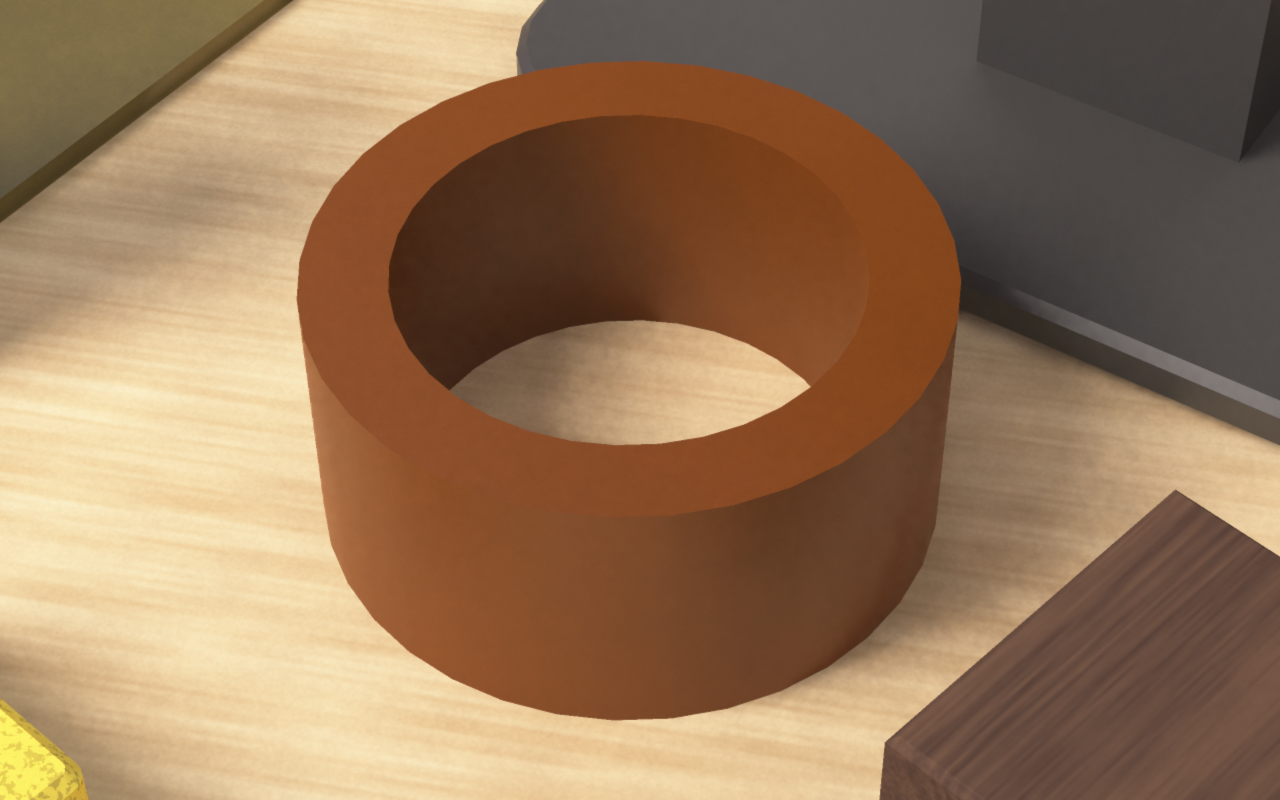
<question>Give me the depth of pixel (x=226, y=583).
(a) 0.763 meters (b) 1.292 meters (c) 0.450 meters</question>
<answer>(c) 0.450 meters</answer>
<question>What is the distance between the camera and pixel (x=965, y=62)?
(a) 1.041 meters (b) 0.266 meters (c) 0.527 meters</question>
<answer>(c) 0.527 meters</answer>
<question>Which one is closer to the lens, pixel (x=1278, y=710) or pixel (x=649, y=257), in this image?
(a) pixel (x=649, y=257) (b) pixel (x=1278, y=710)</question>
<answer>(b) pixel (x=1278, y=710)</answer>
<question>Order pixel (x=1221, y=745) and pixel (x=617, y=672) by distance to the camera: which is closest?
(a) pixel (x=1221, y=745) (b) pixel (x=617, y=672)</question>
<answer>(a) pixel (x=1221, y=745)</answer>
